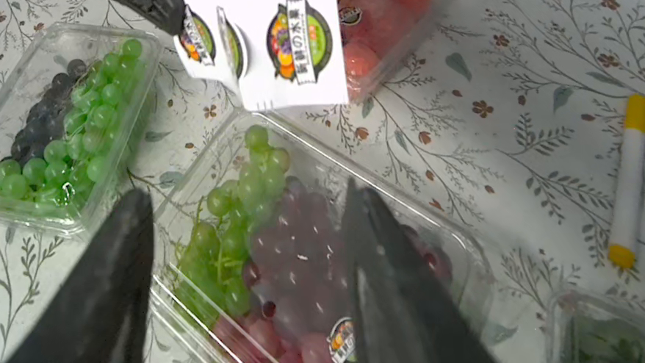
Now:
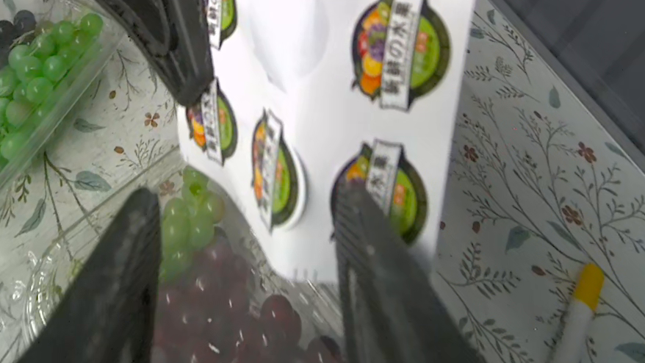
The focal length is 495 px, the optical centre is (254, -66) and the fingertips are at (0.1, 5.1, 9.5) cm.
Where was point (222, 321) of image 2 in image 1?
[310, 242]
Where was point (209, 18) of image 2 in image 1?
out of view
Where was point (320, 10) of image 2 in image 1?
out of view
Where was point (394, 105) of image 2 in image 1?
out of view
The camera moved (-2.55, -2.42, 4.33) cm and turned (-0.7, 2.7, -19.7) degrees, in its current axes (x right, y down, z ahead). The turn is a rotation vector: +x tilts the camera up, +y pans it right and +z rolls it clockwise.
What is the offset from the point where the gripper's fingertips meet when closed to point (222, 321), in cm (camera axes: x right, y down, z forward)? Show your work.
In image 1: (310, 242)
Lens distortion: small
With the camera's turn undone = (310, 242) rotated by (0.7, -2.7, 19.7) degrees = (181, 231)
Shift in y = 231 - 321 = -90 px
Pixels from centre = 231 - (-66) = 297 px
Depth = (focal length × move down - pixels from centre × move ahead) / shift = (495 × (-2.42) - 297 × 4.33) / (-90) = (-1197.9 - 1286.01) / (-90) = -2483.91 / (-90) = 27.6 cm
Right of the camera ≈ -1.8 cm
Down from the camera ≈ 20.2 cm
Offset = (right, down, depth) - fingertips = (-1.8, 20.2, 27.6) - (0.1, 5.1, 9.5) = (-1.9, 15.1, 18.1) cm
Between the fingers? no
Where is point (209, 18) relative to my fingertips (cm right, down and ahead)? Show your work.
In image 1: out of view, so can't triangulate
Depth ≈ 11.8 cm
Right of the camera = (x - centre x) × depth / focal length = (209 - 254) × 11.8 / 495 = -1.1 cm
Down from the camera = (y - centre y) × depth / focal length = (18 - (-66)) × 11.8 / 495 = 2.0 cm
Offset = (right, down, depth) - fingertips = (-1.1, 2.0, 11.8) - (0.1, 5.1, 9.5) = (-1.2, -3.1, 2.3) cm
Between the fingers? no
